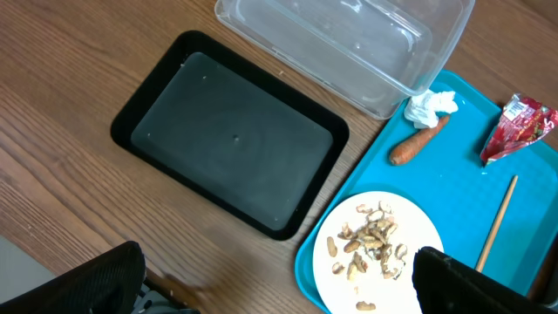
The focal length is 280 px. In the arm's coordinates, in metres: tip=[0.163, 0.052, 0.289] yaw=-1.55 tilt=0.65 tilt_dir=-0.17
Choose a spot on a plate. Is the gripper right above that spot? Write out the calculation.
Plate: at (388, 292)
Going straight down, the gripper lands at: (246, 221)
Error right in the image ≈ 0.194 m
Error up in the image ≈ -0.094 m
Image right, in the arm's axes = (cos(yaw), sin(yaw)) = (cos(-1.55), sin(-1.55)) = (0.021, -1.000)
Image up, in the arm's axes = (-sin(yaw), cos(yaw)) = (1.000, 0.021)
Move = error right × image right + error up × image up = 0.194 × (0.021, -1.000) + (-0.094) × (1.000, 0.021) = (-0.090, -0.196) m
Target = tip + move = (0.163, 0.052) + (-0.090, -0.196) = (0.073, -0.144) m
Length of the move = √((-0.090)² + (-0.196)²) = 0.216 m
Lined up (within 0.02 m)? 0.216 ≥ 0.02, so no
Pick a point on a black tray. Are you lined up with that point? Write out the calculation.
Black tray: at (214, 121)
Going straight down, the gripper lands at: (246, 221)
Error right in the image ≈ -0.050 m
Error up in the image ≈ 0.137 m
Image right, in the arm's axes = (cos(yaw), sin(yaw)) = (cos(-1.55), sin(-1.55)) = (0.021, -1.000)
Image up, in the arm's axes = (-sin(yaw), cos(yaw)) = (1.000, 0.021)
Move = error right × image right + error up × image up = -0.050 × (0.021, -1.000) + 0.137 × (1.000, 0.021) = (0.136, 0.053) m
Target = tip + move = (0.163, 0.052) + (0.136, 0.053) = (0.299, 0.105) m
Length of the move = √(0.136² + 0.053²) = 0.146 m
Lined up (within 0.02 m)? 0.146 ≥ 0.02, so no
